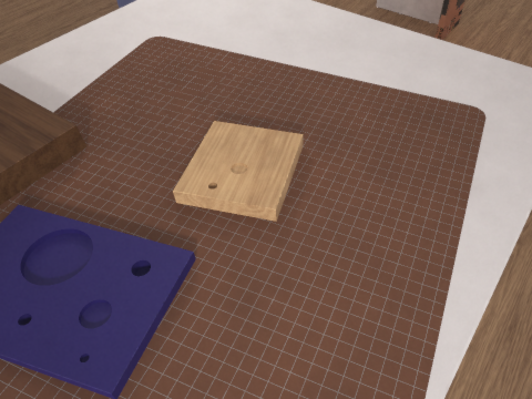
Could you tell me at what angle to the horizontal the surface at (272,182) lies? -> 0°
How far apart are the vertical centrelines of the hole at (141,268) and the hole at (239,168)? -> 11.6 cm
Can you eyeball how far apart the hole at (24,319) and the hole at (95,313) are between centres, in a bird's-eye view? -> 4.6 cm
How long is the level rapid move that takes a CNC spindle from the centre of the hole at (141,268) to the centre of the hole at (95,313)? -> 4.2 cm
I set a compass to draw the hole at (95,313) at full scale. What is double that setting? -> 2.1 cm
